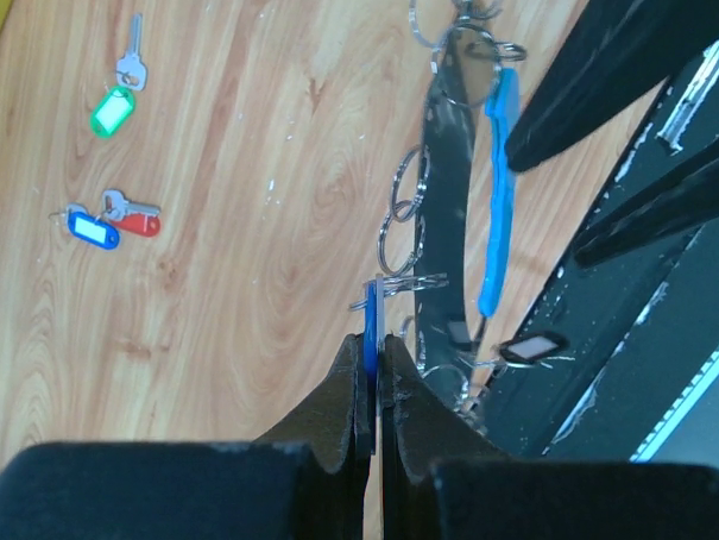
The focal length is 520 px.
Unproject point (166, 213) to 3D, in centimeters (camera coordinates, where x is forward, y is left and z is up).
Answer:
(42.0, 15.4, 4.5)

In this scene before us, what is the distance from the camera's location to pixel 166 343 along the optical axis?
0.458 metres

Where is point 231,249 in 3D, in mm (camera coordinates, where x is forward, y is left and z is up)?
(414, 102, 16)

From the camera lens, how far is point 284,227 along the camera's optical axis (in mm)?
397

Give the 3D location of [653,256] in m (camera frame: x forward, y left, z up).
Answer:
(0.329, -0.194, 0.009)

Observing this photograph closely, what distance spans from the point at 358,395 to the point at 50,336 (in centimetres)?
49.3

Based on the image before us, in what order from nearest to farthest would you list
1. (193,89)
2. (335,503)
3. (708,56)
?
1. (335,503)
2. (708,56)
3. (193,89)

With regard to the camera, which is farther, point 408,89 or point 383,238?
point 383,238

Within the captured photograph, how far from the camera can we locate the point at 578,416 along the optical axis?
0.372 m

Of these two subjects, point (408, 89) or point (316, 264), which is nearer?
point (408, 89)

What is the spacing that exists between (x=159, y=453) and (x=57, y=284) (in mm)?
510

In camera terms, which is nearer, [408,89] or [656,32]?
[656,32]

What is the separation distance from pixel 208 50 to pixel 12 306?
31.5 cm

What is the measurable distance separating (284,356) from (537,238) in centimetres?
22.2

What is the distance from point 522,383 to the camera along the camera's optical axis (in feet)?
1.245

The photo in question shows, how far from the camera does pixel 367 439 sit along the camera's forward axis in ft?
0.252

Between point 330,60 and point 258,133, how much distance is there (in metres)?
0.075

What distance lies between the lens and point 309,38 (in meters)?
0.352

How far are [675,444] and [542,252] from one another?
0.567ft

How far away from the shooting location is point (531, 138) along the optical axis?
94mm

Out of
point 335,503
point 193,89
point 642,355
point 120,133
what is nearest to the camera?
point 335,503

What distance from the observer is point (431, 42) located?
332mm

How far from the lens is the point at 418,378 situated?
0.108 m
